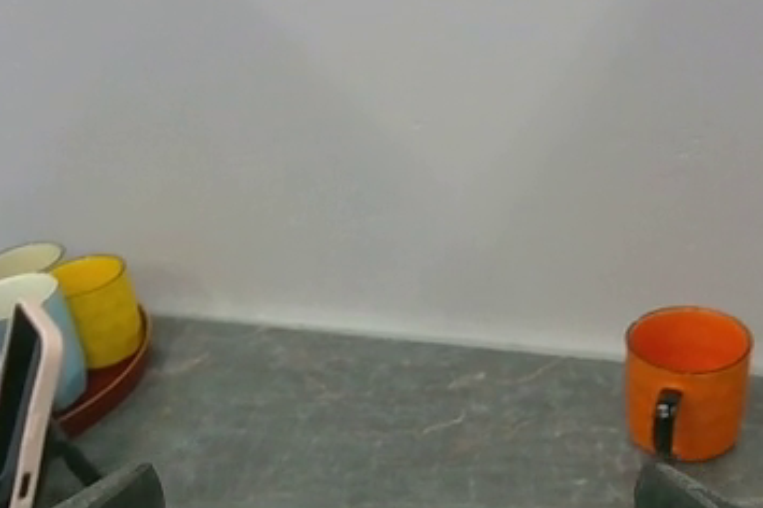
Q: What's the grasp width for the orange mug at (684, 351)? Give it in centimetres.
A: 8.2
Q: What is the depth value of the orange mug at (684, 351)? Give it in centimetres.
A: 63.4
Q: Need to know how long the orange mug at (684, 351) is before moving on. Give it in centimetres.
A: 11.5
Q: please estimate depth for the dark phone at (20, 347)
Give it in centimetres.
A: 51.7
